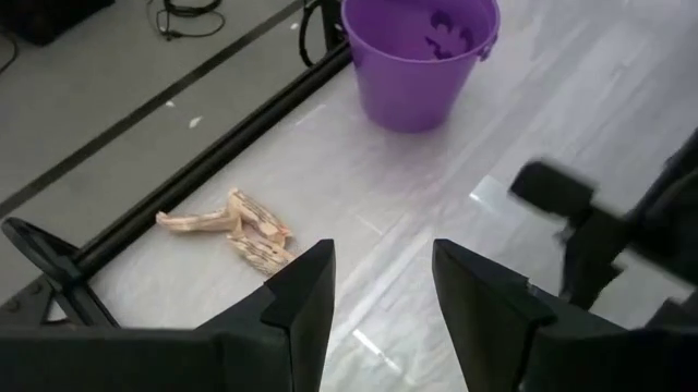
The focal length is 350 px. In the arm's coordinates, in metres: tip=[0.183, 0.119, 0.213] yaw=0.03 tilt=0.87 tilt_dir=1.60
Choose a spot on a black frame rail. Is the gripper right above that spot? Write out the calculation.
Black frame rail: pixel (218, 163)
Spot straight below the gripper: (368, 351)
Error right in the picture ≈ -0.159 m
Error up in the picture ≈ 0.190 m
Picture right, in the arm's axes = (cos(yaw), sin(yaw)) = (cos(0.03), sin(0.03)) = (1.000, 0.030)
Picture up, in the arm's axes = (-sin(yaw), cos(yaw)) = (-0.030, 1.000)
Move = error right × picture right + error up × picture up = -0.159 × (1.000, 0.030) + 0.190 × (-0.030, 1.000) = (-0.165, 0.185) m
New position = tip + move = (0.183, 0.119) + (-0.165, 0.185) = (0.018, 0.304) m
Length of the move = √((-0.165)² + 0.185²) = 0.248 m
Lined up (within 0.02 m)? 0.248 ≥ 0.02, so no
